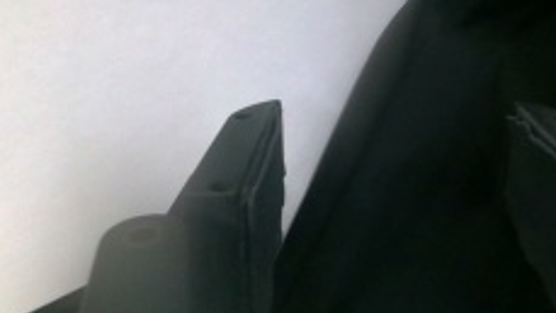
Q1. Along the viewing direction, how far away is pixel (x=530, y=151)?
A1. That's 3.3 in.

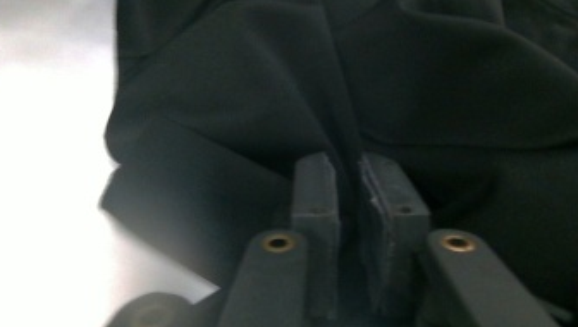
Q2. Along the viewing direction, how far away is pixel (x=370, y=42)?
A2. That's 4.8 in.

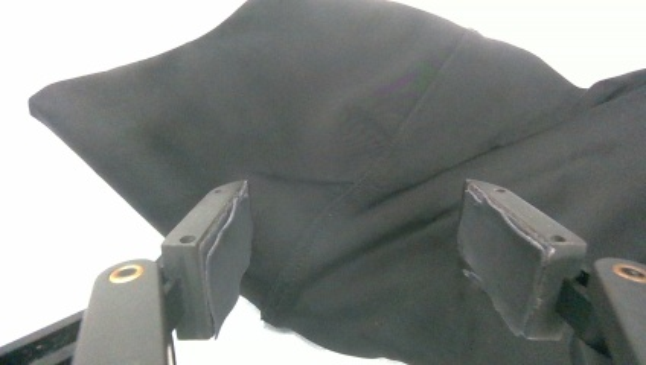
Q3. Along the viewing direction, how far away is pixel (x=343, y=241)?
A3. That's 6.2 in.

